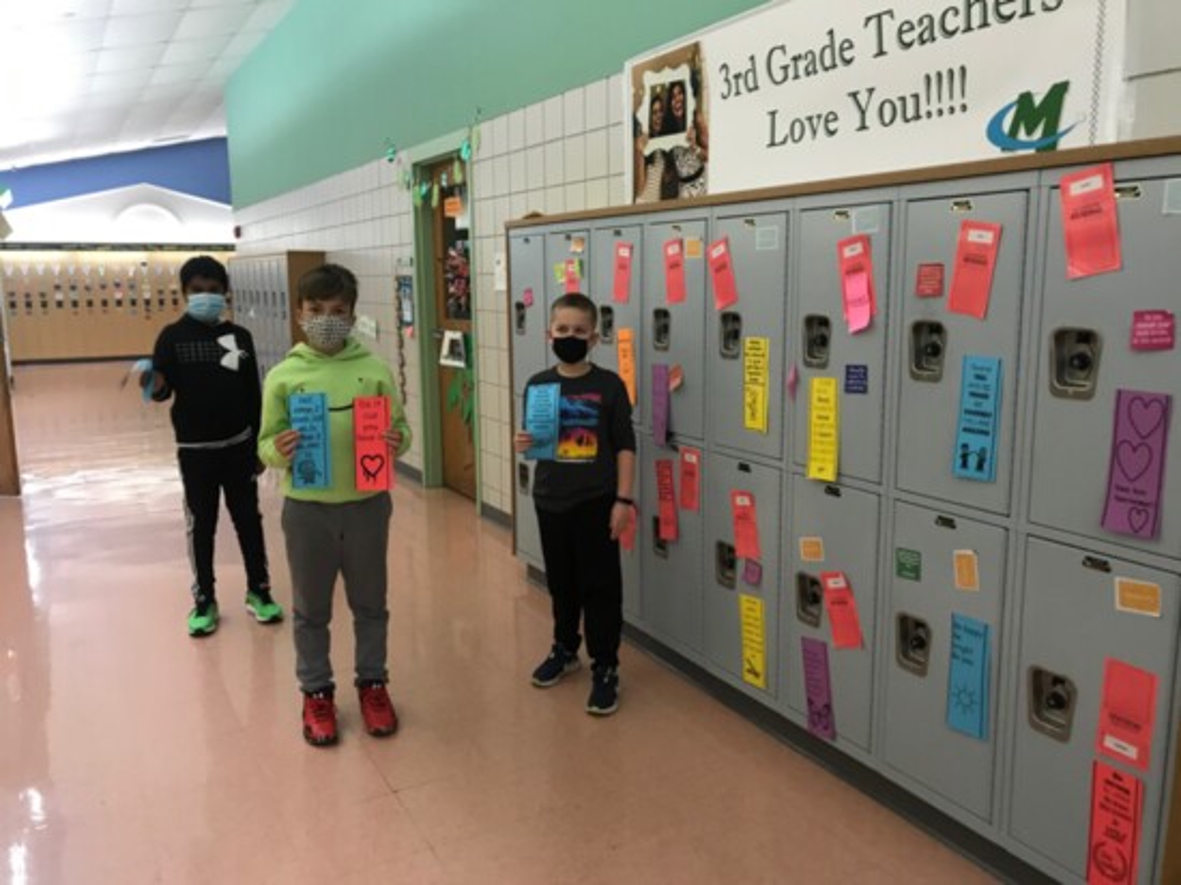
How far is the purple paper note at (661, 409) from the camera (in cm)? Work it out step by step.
Opposite edges: (660, 364), (660, 446)
True span ≈ 27.8 cm
Span in pixels = 446 − 364 = 82 px
Focal length ≈ 930 px
Depth = focal length × true span ÷ span in pixels = 930 × 27.8 ÷ 82 = 315.3 cm
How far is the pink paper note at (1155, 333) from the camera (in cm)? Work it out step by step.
Opposite edges: (1130, 330), (1176, 330)
True span ≈ 8.5 cm
Span in pixels = 1176 − 1130 = 46 px
Depth = focal length × true span ÷ span in pixels = 930 × 8.5 ÷ 46 = 171.8 cm
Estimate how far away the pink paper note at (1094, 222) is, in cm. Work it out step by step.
Opposite edges: (1086, 167), (1096, 276)
True span ≈ 21.1 cm
Span in pixels = √((1096 − 1086)² + (276 − 167)²) = 109 px
Depth = focal length × true span ÷ span in pixels = 930 × 21.1 ÷ 109 = 180.0 cm
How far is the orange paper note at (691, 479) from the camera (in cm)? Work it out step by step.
Opposite edges: (690, 447), (689, 511)
True span ≈ 21.2 cm
Span in pixels = √((690 − 689)² + (511 − 447)²) = 64 px
Depth = focal length × true span ÷ span in pixels = 930 × 21.2 ÷ 64 = 308.1 cm
